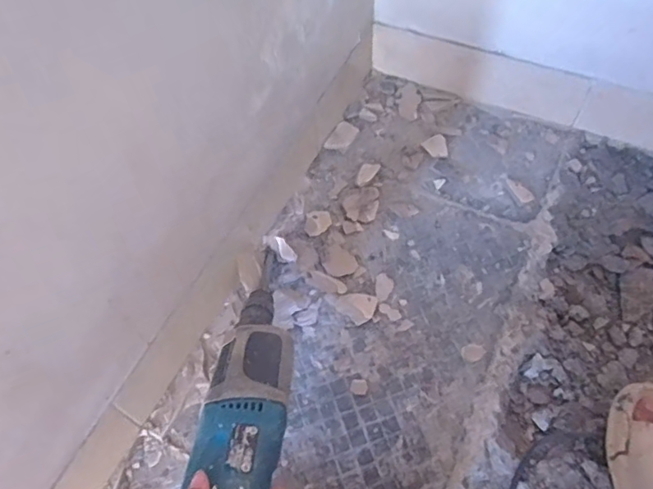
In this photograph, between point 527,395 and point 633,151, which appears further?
point 633,151

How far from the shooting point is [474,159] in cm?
87.6

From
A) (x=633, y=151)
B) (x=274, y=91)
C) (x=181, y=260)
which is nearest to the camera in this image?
(x=181, y=260)

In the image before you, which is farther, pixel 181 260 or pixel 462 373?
pixel 462 373

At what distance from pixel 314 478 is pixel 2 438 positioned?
0.339 m

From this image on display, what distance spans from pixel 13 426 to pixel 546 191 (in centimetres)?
76.1

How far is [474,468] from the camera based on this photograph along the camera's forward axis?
2.113 feet

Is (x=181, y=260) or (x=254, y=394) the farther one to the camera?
(x=181, y=260)

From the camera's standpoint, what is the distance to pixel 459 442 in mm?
651

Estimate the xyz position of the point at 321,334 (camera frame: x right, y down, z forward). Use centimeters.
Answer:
(-0.7, 12.2, 73.3)

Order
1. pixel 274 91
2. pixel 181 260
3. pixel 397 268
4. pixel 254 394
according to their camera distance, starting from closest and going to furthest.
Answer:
pixel 254 394
pixel 181 260
pixel 274 91
pixel 397 268

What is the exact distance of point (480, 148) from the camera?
888 mm

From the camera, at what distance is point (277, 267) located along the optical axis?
0.782 meters

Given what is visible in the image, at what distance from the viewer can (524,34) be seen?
0.811 metres

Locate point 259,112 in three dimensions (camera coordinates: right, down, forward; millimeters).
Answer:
(-83, -162, 659)

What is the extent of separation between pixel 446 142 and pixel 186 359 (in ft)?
1.753

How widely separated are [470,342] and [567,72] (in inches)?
17.57

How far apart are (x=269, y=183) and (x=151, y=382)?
0.305m

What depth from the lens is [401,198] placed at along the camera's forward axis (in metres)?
0.850

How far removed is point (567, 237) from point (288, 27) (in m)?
0.514

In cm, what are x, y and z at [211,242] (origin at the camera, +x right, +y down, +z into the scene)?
(-14.1, -0.3, 66.1)

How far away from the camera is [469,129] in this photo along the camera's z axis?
2.978 feet

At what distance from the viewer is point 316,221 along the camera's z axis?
2.685 ft
